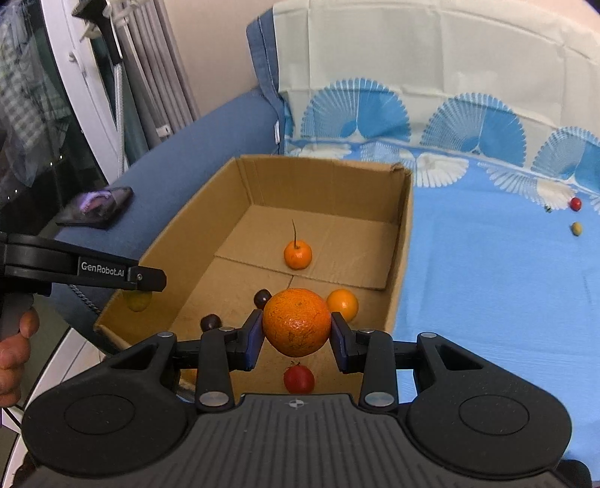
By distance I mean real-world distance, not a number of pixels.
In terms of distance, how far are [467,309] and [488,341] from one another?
0.182 ft

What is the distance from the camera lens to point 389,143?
60.9 centimetres

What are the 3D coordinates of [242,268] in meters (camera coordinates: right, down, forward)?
(-0.081, 0.024, 0.407)

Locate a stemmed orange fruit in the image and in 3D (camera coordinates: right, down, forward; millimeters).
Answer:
(297, 254), at (0, 3, 371)

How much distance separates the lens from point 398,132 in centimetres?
58.2

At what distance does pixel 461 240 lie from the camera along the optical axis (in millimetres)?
404

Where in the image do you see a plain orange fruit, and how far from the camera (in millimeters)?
(343,303), 305 millimeters

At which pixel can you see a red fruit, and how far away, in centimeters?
(299, 379), 25.5 centimeters

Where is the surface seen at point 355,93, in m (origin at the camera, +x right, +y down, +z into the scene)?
(0.133, -0.367, 0.566)

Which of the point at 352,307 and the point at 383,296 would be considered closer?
the point at 352,307

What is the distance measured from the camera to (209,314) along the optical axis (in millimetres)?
358

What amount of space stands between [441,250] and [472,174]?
24.7cm

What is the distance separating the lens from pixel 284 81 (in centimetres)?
60.7

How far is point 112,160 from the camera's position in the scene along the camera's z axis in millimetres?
927

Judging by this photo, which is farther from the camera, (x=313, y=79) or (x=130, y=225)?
(x=313, y=79)

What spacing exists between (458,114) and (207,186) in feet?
1.782

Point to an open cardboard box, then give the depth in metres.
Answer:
(403, 240), 0.266 metres

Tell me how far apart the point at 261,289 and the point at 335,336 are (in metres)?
0.242

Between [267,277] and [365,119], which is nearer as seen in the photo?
[267,277]

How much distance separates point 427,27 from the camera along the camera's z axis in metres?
0.411

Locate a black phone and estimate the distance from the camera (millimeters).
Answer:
(98, 208), 329 millimeters

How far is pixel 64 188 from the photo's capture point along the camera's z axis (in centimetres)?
116.8

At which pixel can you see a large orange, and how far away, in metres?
(296, 321), 0.122 metres
